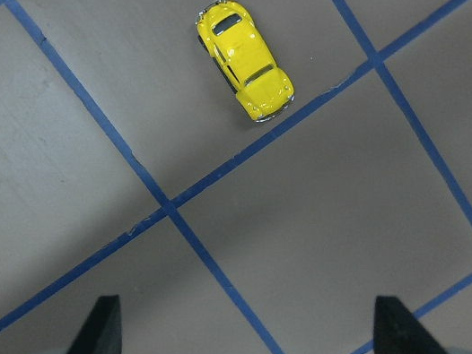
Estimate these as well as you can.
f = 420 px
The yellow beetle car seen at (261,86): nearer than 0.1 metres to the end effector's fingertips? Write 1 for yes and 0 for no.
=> 0
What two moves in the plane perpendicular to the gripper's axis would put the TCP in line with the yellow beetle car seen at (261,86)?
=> 0.029 metres to the right / 0.096 metres up
